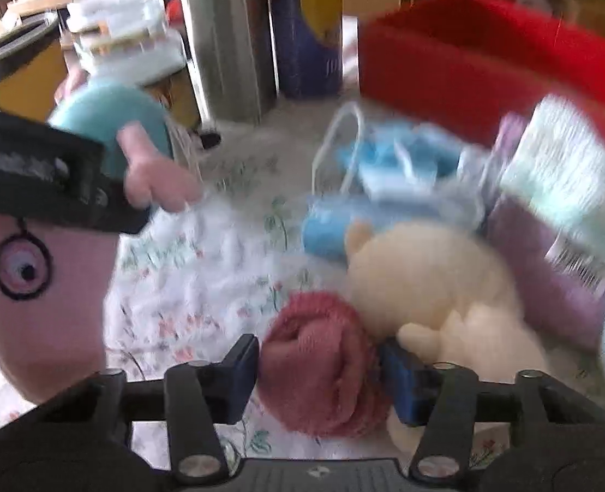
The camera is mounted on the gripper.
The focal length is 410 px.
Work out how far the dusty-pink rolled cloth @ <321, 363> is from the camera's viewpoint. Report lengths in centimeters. approx. 11.4 cm
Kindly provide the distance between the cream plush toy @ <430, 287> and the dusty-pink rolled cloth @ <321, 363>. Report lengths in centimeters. approx. 4.6 cm
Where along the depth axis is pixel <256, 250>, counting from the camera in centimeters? approx. 22.6 cm
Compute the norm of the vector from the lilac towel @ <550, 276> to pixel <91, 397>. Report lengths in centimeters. approx. 16.7 cm
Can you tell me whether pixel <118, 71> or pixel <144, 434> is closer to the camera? pixel <144, 434>
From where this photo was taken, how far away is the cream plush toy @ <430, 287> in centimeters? approx. 13.1 cm
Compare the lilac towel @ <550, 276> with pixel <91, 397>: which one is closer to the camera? pixel <91, 397>
